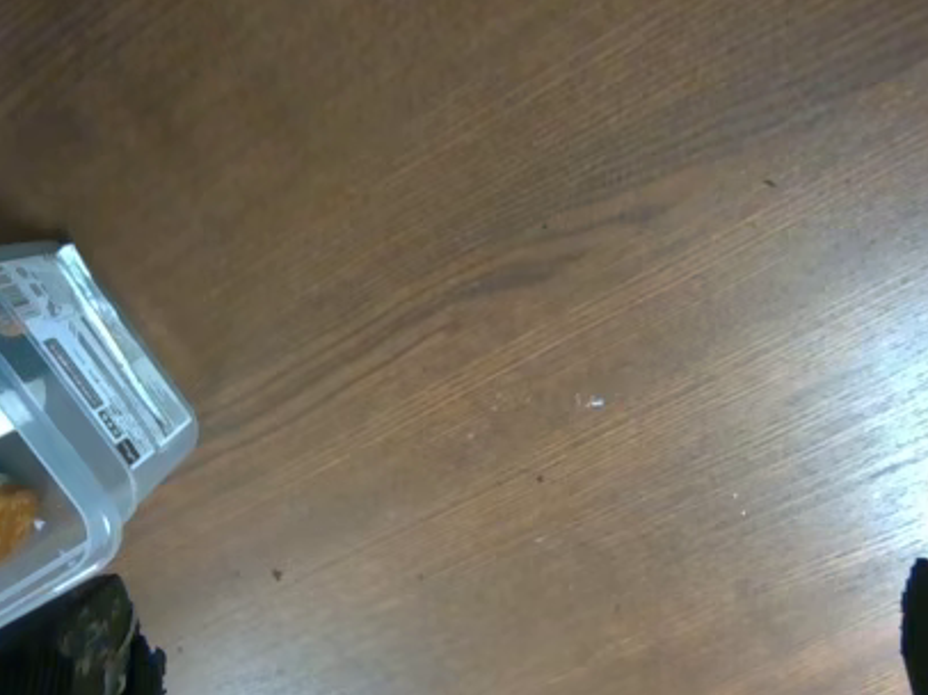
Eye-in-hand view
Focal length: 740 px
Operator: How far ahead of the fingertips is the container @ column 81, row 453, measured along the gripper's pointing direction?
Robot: 14.1 centimetres
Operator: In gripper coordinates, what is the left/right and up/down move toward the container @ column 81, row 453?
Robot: 14.0 centimetres left; 6.7 centimetres down
